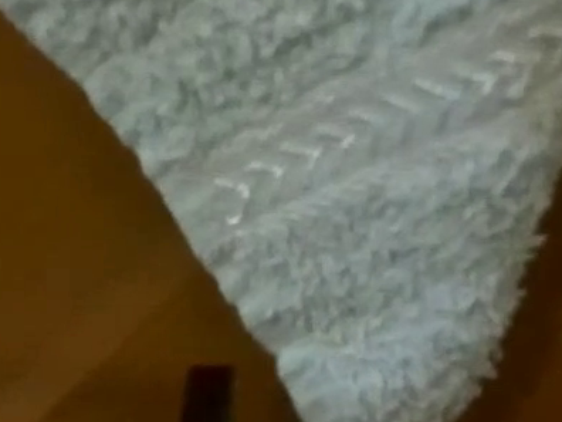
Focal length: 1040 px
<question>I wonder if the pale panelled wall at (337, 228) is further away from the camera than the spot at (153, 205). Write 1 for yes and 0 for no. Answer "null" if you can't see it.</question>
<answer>null</answer>
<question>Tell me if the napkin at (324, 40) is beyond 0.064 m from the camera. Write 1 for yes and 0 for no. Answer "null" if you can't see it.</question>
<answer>1</answer>
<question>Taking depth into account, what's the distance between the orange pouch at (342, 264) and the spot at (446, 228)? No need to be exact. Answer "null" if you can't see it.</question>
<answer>null</answer>
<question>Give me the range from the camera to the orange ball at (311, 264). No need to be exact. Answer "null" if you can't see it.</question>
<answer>null</answer>
